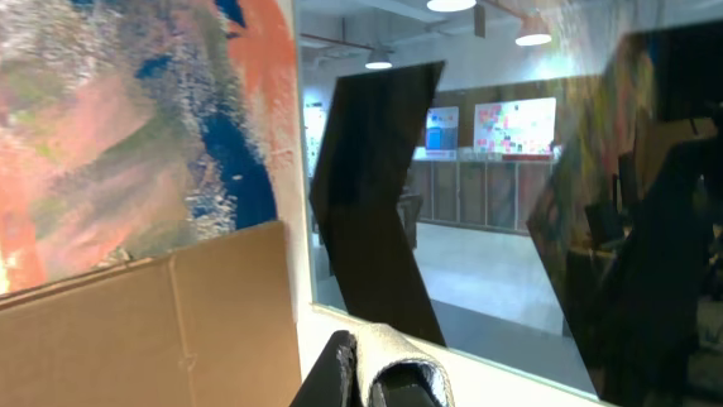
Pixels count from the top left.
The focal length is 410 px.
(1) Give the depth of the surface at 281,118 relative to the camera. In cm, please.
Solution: 74.3 cm
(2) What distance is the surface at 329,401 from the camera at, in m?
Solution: 0.061 m
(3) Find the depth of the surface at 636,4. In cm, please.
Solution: 41.1 cm
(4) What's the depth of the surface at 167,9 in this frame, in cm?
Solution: 57.8 cm
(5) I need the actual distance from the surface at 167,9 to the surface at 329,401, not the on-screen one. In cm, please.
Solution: 65.7 cm
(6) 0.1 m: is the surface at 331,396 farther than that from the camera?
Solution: no
